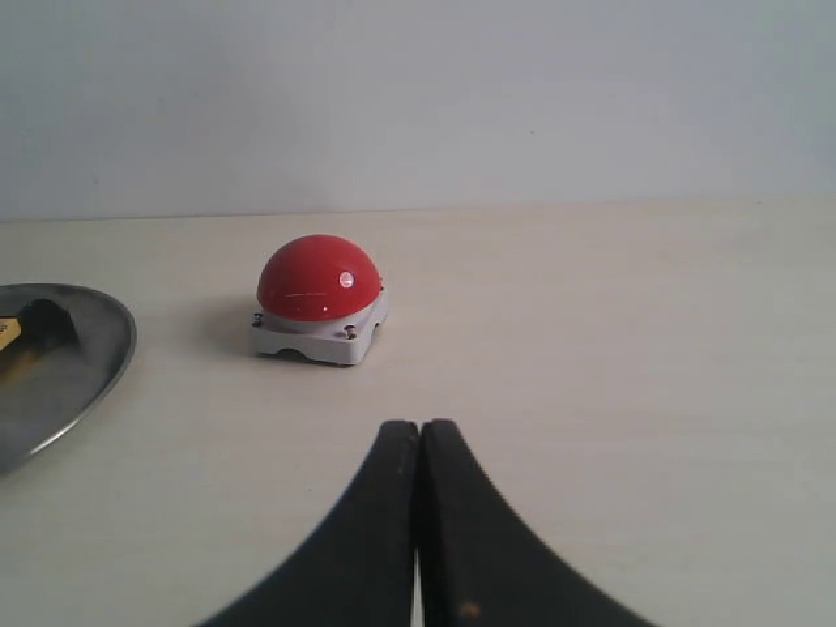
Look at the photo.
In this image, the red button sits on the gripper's left.
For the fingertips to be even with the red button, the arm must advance 31.9 cm.
